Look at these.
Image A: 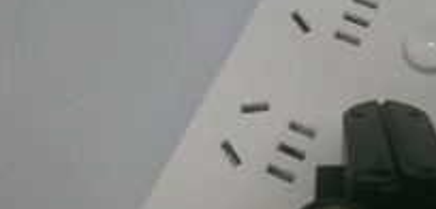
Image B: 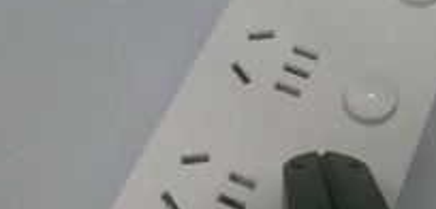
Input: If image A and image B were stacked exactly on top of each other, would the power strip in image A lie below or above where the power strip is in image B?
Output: above
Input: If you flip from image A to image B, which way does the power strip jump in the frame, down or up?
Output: down
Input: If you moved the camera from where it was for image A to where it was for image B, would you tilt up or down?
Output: up
